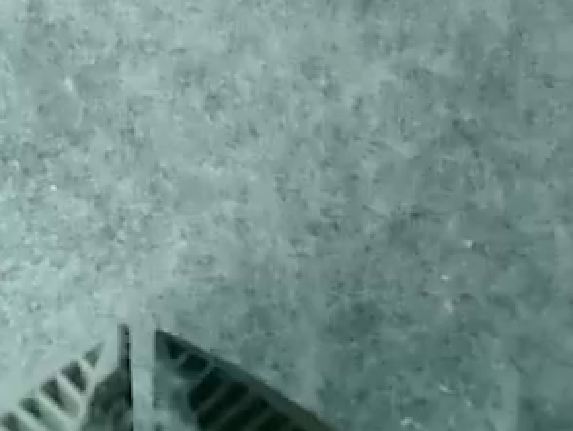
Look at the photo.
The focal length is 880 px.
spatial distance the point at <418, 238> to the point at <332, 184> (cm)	1.5
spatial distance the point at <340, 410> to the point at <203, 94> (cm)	5.3
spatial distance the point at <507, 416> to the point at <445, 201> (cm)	3.2
